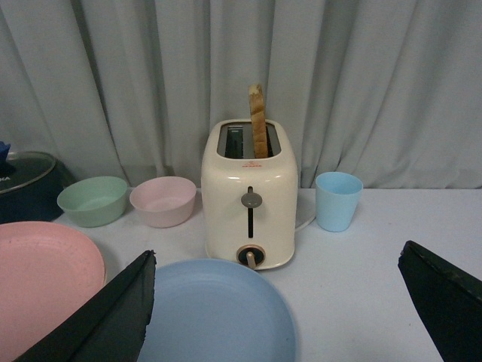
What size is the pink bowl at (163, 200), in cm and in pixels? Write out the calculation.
Physical span ≈ 11.4 cm
Edges: (131, 202), (193, 202)
Apparent span = 193 - 131 = 62 px
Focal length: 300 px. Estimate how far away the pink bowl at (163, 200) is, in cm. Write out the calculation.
Depth = focal length * physical span / apparent span = 300 * 11.4 / 62 = 55.2 cm
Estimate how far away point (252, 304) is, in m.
0.38
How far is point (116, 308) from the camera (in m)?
0.08
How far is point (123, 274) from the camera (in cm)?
8.7
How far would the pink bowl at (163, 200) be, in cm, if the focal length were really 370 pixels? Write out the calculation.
Depth = focal length * physical span / apparent span = 370 * 11.4 / 62 = 68.0 cm
